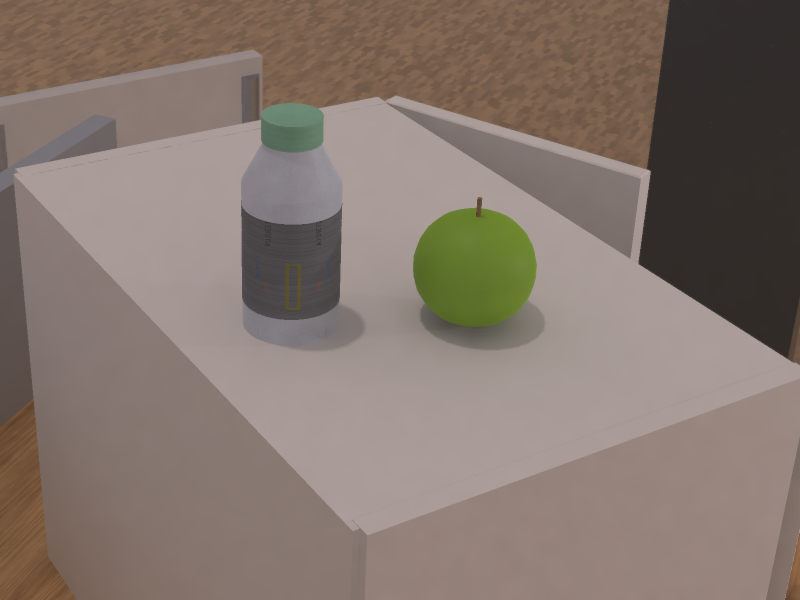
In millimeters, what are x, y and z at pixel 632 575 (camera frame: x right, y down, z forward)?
(115, 136, 750)

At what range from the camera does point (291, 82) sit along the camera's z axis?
4.361 meters

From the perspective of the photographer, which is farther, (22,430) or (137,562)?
(22,430)

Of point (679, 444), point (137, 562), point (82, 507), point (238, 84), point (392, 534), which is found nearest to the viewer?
point (392, 534)

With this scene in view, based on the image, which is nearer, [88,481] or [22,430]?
[88,481]

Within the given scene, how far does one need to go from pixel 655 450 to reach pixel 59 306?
382 mm

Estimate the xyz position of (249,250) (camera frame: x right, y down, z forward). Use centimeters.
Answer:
(-7.4, -2.4, 74.6)

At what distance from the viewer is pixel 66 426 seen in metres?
0.953

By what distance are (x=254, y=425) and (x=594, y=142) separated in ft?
11.351

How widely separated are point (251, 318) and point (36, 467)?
45.9cm

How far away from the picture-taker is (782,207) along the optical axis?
272.0 cm

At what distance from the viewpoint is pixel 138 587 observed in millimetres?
905

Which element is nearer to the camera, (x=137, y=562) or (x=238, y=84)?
(x=137, y=562)

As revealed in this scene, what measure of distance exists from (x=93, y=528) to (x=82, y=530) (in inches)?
1.00

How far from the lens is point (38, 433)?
3.322 feet

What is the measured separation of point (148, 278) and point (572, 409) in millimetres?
245

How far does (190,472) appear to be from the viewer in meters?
0.782

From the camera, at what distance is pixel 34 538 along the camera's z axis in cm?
108.3

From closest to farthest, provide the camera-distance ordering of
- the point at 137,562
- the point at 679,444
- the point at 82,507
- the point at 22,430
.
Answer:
the point at 679,444
the point at 137,562
the point at 82,507
the point at 22,430

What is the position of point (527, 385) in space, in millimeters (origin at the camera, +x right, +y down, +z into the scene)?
(62, 42, 738)

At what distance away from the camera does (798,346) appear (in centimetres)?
317.6

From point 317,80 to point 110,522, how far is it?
354.7 cm

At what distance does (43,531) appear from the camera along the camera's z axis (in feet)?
3.579
